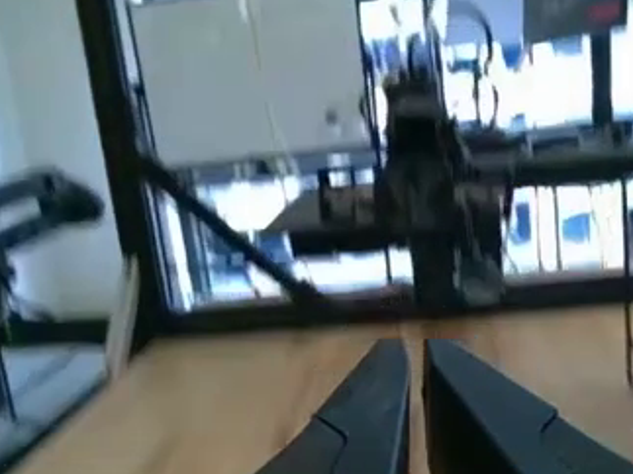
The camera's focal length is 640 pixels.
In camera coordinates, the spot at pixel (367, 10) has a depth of 3.039m.
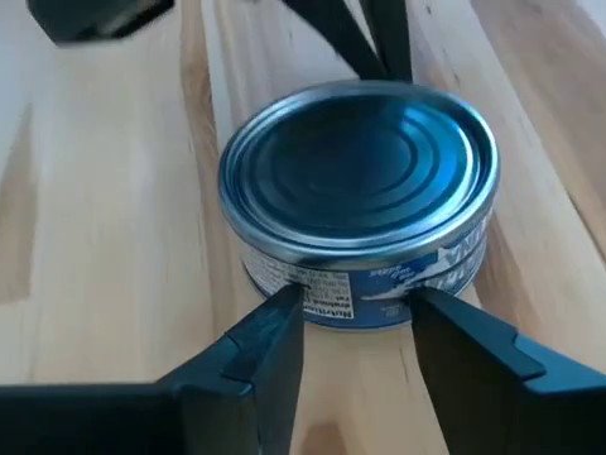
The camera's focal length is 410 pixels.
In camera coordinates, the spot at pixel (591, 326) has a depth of 0.128m.
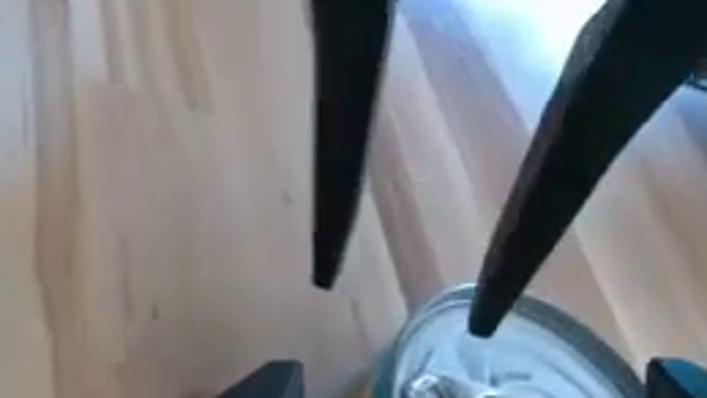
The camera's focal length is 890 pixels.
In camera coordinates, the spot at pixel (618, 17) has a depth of 0.148m.
